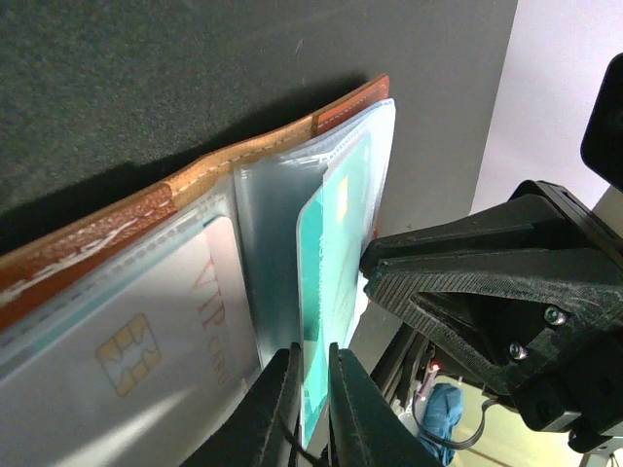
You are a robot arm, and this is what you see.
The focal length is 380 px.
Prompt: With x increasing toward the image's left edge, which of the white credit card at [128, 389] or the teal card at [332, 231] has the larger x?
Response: the white credit card

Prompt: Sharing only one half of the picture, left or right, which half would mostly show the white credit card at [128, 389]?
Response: left

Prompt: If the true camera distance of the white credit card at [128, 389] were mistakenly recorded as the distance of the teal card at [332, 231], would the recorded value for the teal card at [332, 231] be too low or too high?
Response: too low

